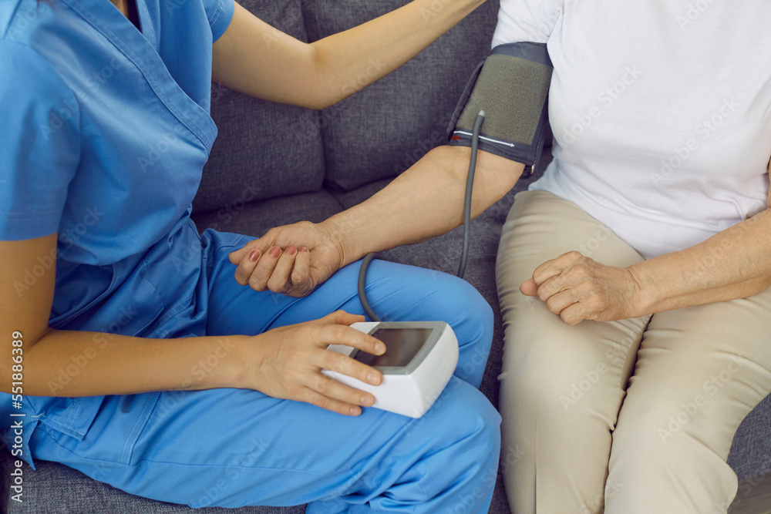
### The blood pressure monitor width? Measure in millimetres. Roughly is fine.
127 mm.

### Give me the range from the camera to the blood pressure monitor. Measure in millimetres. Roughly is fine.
753 mm.

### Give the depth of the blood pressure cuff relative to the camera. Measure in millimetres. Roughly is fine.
1029 mm.

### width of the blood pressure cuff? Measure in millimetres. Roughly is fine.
149 mm.

